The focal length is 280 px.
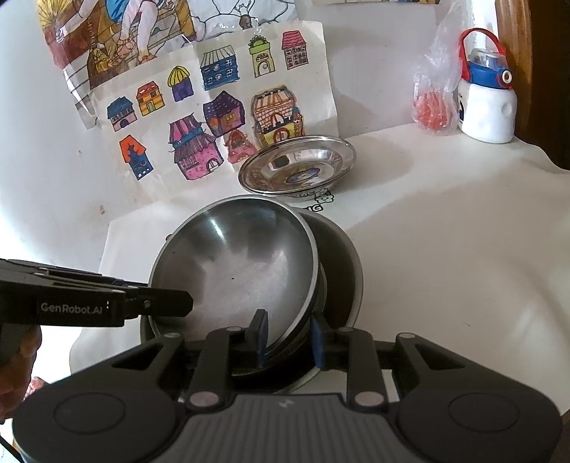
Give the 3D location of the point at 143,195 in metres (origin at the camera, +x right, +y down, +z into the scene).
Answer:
(-0.259, -0.070, 0.467)

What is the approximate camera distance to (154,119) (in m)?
0.391

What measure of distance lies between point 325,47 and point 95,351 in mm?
537

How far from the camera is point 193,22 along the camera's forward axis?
0.312m

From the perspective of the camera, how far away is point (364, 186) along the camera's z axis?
362mm

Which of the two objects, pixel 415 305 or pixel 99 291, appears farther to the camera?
pixel 415 305

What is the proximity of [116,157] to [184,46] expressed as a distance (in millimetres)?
218

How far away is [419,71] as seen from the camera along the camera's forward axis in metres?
0.387

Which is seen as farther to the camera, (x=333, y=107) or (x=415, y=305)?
(x=333, y=107)

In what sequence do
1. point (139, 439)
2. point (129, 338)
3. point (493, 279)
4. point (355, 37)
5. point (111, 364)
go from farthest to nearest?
point (355, 37), point (129, 338), point (493, 279), point (111, 364), point (139, 439)

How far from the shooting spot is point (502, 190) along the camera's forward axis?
29.0cm

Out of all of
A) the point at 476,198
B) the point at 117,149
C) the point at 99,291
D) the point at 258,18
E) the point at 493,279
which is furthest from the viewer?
the point at 117,149

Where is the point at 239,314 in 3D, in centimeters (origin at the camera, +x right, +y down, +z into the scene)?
(-3.1, 5.6, 18.1)

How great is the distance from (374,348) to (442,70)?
445mm

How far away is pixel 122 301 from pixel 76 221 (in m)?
0.470

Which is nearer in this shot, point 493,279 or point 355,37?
point 493,279

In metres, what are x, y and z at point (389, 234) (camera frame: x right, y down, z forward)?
(0.113, 0.003, 0.289)

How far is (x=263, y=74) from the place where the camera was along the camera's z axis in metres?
0.390

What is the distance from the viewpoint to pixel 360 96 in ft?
1.448

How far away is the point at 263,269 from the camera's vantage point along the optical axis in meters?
0.192

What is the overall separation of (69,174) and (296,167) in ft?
1.360

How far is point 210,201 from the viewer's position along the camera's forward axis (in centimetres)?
42.6

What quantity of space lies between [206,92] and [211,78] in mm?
24
